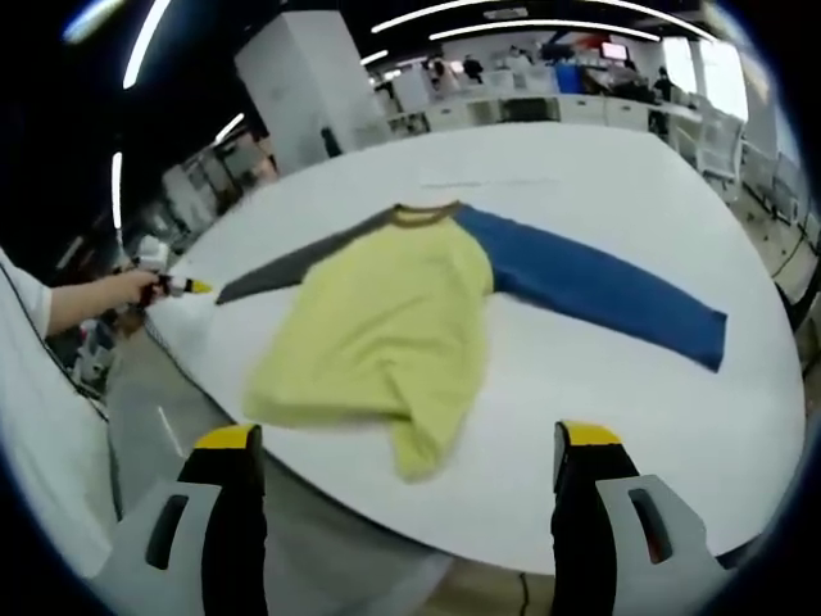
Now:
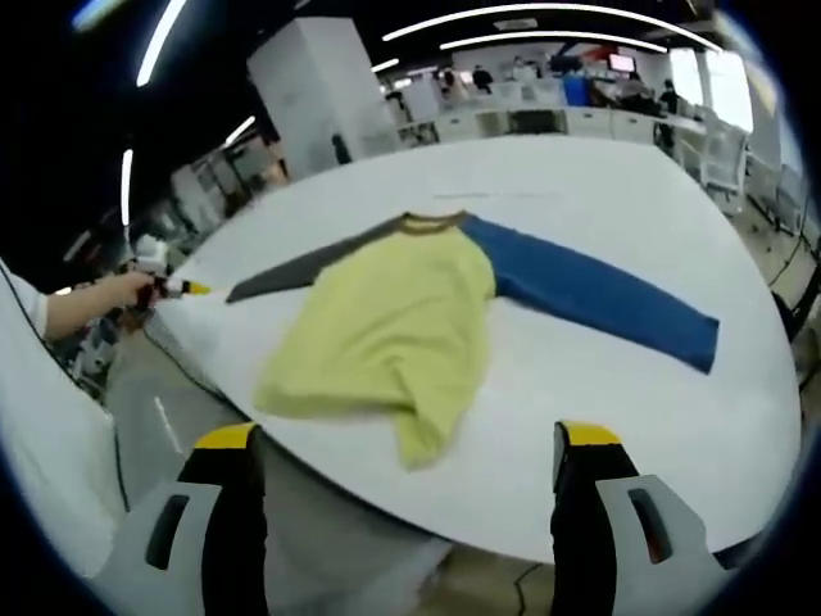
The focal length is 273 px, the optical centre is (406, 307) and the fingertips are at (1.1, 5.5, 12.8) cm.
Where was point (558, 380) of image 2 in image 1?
[561, 381]
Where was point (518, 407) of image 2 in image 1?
[520, 411]
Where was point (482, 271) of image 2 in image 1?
[479, 264]
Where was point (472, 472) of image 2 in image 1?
[472, 484]
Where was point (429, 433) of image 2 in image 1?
[425, 443]
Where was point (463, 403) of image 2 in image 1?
[461, 409]
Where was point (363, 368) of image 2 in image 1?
[356, 374]
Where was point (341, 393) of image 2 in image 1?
[334, 400]
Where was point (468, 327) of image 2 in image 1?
[464, 326]
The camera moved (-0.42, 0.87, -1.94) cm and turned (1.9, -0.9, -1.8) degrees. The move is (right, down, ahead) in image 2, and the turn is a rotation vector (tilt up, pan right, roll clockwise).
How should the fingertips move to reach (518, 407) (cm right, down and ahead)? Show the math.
Match in image 1: (520, 411)
Lens distortion: too large to triangulate
Estimated depth ≈ 21.5 cm
Right of the camera ≈ 10.0 cm
Down from the camera ≈ 8.8 cm
From the fingertips = (right, down, depth) − fingertips = (10.0, 8.8, 21.5) − (1.1, 5.5, 12.8) = (8.9, 3.3, 8.7) cm
Between the fingers? no
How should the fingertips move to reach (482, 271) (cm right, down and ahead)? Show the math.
Match in image 1: (479, 264)
Lens distortion: small
With the camera's turn undone = (479, 264) rotated by (-1.9, 0.9, 1.8) degrees = (484, 275)
Shift in y = 275 − 271 = 4 px, too small to triangulate
Estimated depth ≈ 34.2 cm
Right of the camera ≈ 10.0 cm
Down from the camera ≈ -4.7 cm
From the fingertips = (right, down, depth) − fingertips = (10.0, -4.7, 34.2) − (1.1, 5.5, 12.8) = (8.9, -10.2, 21.4) cm
Between the fingers? no
